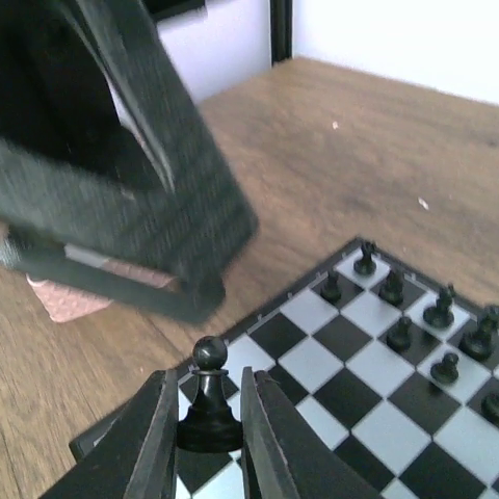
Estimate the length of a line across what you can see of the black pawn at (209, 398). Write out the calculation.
True size ≈ 2.5 cm
Opposite edges: (209, 336), (209, 452)
Size in pixels = 452 − 336 = 116 px
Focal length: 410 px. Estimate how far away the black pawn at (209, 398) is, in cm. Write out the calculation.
Depth = focal length × true size / size in pixels = 410 × 2.5 / 116 = 8.8 cm
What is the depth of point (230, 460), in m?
0.241
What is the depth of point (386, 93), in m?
0.584
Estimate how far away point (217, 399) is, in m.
0.090
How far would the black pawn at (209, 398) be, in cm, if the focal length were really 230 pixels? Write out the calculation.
Depth = focal length × true size / size in pixels = 230 × 2.5 / 116 = 5.0 cm
